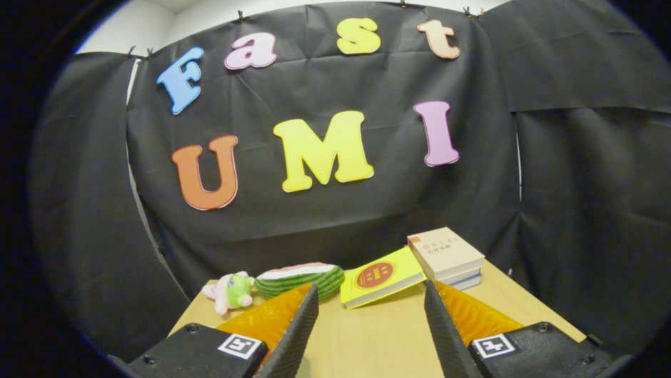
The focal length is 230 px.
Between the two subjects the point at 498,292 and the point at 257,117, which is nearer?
the point at 498,292

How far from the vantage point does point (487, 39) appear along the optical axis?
83.7 centimetres

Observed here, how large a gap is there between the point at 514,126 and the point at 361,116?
31.81 inches

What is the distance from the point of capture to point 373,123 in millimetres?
924

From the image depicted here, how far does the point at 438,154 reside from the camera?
92.9 cm

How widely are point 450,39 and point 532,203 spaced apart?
1.082 meters

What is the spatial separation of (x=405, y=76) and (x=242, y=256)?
1.156 metres

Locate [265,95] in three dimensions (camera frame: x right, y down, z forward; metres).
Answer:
(-0.313, -0.460, 0.911)

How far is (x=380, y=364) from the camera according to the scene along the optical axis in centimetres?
37.9

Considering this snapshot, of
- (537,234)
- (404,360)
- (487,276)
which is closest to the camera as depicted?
(404,360)

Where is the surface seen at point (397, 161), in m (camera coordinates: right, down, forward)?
(0.252, -0.133, 0.925)

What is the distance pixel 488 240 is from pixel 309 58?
51.87 inches

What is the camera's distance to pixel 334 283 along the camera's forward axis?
0.691 meters

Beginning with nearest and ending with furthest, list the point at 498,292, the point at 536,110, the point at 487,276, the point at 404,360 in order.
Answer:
the point at 404,360
the point at 498,292
the point at 487,276
the point at 536,110

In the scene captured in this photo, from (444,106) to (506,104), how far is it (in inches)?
15.62

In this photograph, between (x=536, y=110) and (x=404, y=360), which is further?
(x=536, y=110)

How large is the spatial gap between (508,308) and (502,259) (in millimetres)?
733

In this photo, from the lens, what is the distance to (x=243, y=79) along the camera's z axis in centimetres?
89.9

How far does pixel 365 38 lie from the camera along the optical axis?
0.873 meters

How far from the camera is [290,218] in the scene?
36.80 inches

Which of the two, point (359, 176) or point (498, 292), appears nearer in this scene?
point (498, 292)

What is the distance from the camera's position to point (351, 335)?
51.1cm

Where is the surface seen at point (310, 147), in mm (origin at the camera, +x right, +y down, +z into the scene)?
(-105, -190, 927)
